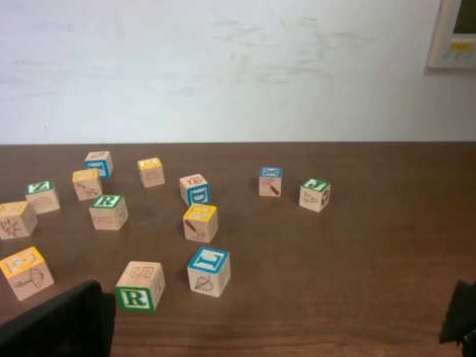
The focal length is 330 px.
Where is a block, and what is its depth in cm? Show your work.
Location: (24, 268)
Opposite edges: (16, 252), (36, 292)
Size in pixels = √((36 - 16)² + (292 - 252)²) = 45 px
True size ≈ 4.2 cm
Distance = focal length · true size / size in pixels = 330 · 4.2 / 45 = 30.8 cm
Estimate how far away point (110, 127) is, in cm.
60.5
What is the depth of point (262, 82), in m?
0.579
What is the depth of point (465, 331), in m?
0.080
